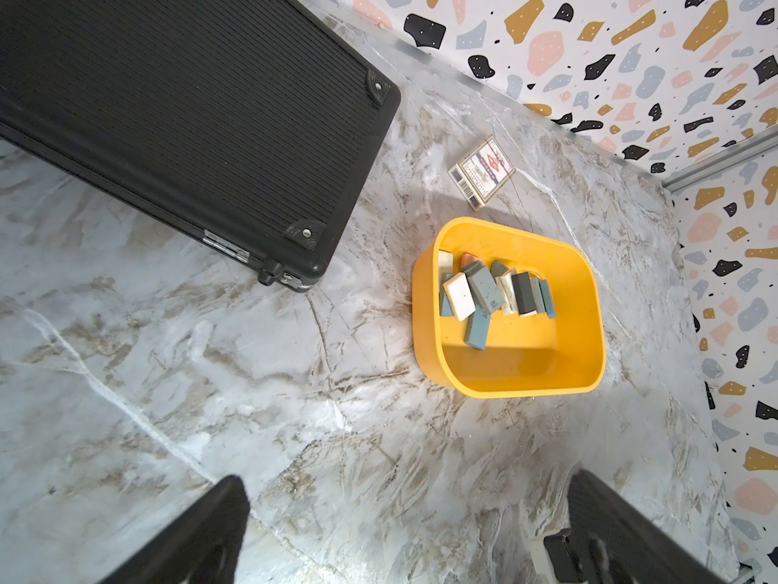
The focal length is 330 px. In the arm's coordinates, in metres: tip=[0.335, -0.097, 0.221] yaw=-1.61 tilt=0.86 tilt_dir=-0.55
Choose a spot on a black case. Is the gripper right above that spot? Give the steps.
Black case: pixel (214, 108)
Spot straight below the gripper: (285, 428)
Gap right in the image: about -0.077 m
Gap up in the image: about 0.208 m
Image right, in the arm's axes = (cos(yaw), sin(yaw)) = (cos(-1.61), sin(-1.61)) = (-0.039, -0.999)
Image up, in the arm's axes = (-sin(yaw), cos(yaw)) = (0.999, -0.039)
Move = gap right * image right + gap up * image up = -0.077 * (-0.039, -0.999) + 0.208 * (0.999, -0.039) = (0.211, 0.069) m
New position = tip + move = (0.335, -0.097) + (0.211, 0.069) = (0.546, -0.028) m
Distance to move = sqrt(0.211^2 + 0.069^2) = 0.222 m
Lined up (within 0.02 m)? 0.222 >= 0.02, so no
